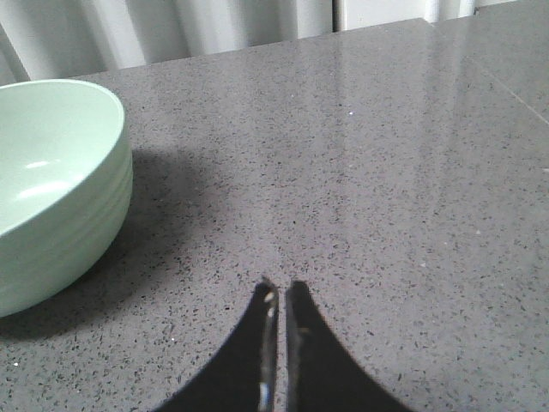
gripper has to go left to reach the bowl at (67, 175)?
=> yes
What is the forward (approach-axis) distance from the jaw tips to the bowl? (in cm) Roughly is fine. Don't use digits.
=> twenty-five centimetres
